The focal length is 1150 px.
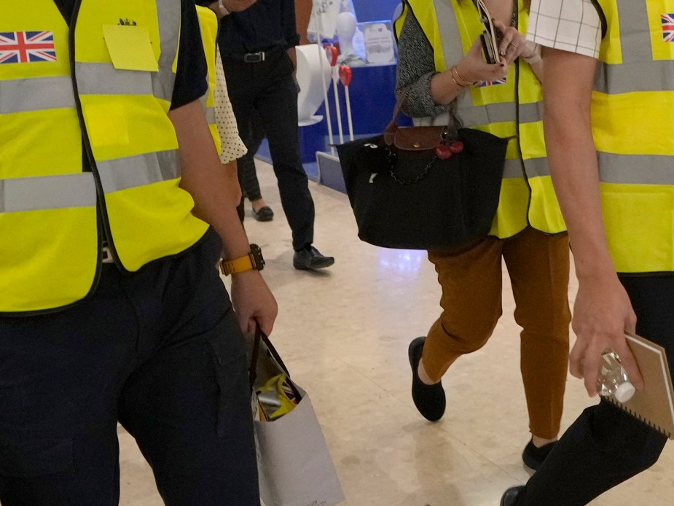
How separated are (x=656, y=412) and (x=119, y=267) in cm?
81

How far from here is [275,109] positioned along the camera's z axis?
541 cm

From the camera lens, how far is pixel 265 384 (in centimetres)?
194

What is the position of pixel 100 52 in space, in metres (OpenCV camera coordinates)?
(-0.32, -0.28, 1.64)

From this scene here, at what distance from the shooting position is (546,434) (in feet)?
9.74

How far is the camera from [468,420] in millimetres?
3448

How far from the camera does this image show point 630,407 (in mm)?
1742

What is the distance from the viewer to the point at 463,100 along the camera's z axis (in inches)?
112

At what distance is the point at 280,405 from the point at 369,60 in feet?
22.5

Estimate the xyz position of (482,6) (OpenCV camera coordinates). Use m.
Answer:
(0.35, -0.60, 2.78)

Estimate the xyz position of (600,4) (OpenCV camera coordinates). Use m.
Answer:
(0.40, -0.38, 1.73)

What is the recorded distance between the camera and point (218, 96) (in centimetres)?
456

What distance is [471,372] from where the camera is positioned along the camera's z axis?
3.83 meters

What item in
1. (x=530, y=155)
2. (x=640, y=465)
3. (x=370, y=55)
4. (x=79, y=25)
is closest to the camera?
(x=79, y=25)

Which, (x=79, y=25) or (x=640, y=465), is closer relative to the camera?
(x=79, y=25)

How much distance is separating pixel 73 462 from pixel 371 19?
364 inches

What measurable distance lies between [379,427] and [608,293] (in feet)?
5.99

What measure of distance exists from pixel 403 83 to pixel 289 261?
2691 millimetres

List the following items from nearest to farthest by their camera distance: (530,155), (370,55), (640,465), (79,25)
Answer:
(79,25) → (640,465) → (530,155) → (370,55)

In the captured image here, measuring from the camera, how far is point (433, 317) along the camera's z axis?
14.7 feet

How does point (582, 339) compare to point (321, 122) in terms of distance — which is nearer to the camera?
point (582, 339)

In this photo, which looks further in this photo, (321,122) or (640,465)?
(321,122)

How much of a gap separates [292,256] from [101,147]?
4.05 metres
